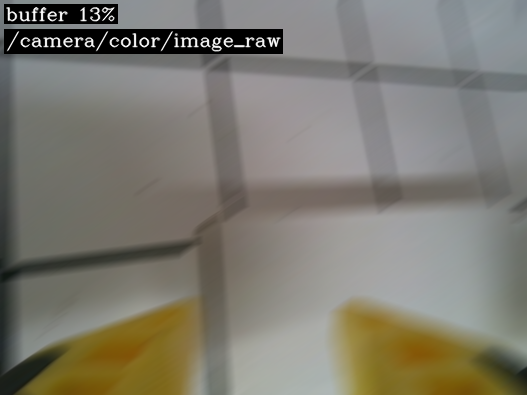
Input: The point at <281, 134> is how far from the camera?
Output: ~7.3 in
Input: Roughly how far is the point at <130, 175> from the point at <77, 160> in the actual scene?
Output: ~0.9 in
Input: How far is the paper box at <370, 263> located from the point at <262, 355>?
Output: ~2.6 in
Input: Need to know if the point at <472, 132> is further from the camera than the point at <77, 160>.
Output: yes
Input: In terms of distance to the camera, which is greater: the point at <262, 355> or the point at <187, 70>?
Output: the point at <187, 70>
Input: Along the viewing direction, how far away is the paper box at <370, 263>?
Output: ~6.2 in
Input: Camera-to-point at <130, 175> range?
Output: ~6.1 in
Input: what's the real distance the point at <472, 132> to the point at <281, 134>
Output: ~6.1 in
